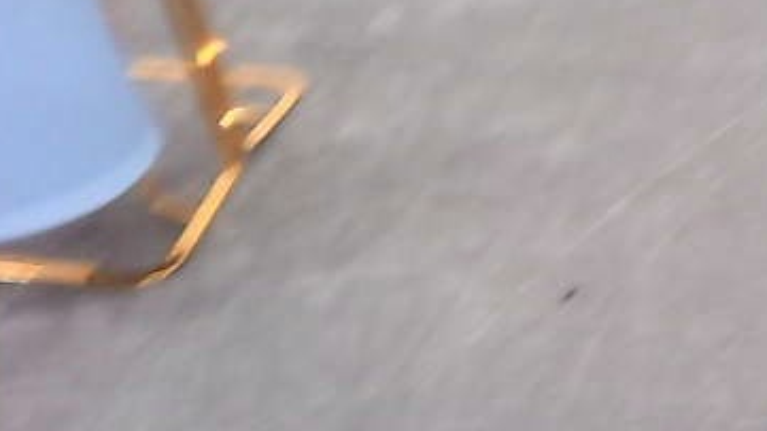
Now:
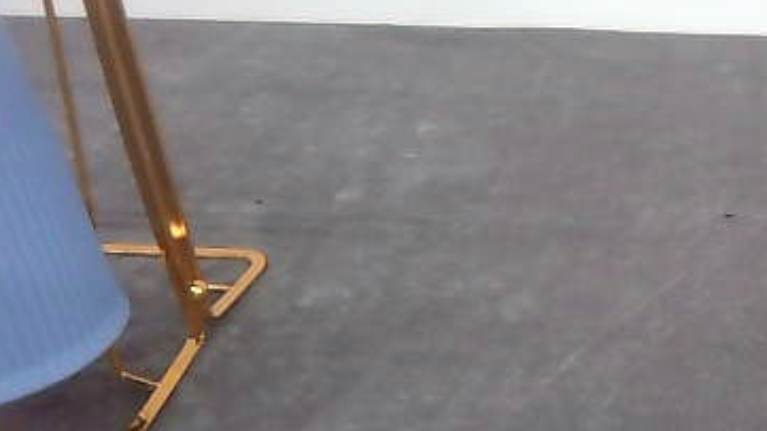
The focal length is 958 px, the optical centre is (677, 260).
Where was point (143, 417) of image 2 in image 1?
[178, 249]
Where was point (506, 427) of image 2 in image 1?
[550, 276]
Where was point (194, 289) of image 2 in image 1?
[223, 122]
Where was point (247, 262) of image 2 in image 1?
[280, 92]
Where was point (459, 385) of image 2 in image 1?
[501, 230]
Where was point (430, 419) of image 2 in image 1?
[470, 264]
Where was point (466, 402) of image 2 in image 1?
[507, 248]
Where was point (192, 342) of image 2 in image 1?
[227, 174]
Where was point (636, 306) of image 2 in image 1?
[684, 154]
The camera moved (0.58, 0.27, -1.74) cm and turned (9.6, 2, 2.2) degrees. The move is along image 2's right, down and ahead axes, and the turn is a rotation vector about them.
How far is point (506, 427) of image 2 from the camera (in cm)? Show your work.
Match in image 1: (550, 276)
Lens distortion: small
Corrected for the turn = (550, 276) rotated by (-9.6, -2, -2.2) degrees = (517, 445)
Shift in y = 445 - 427 = 18 px
Pixels from centre = 445 - 260 = 185 px
Depth = (focal length × move down - pixels from centre × move ahead) / shift = (958 × 0.27 - 185 × (-1.74)) / 18 = (258.66 - (-321.9)) / 18 = 580.56 / 18 = 32.3 cm
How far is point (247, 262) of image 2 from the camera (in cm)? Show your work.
Match in image 1: (280, 92)
Lens distortion: small
Corrected for the turn = (280, 92) rotated by (-9.6, -2, -2.2) degrees = (243, 269)
Shift in y = 269 - 262 = 7 px, too small to triangulate
Estimated depth ≈ 40.5 cm
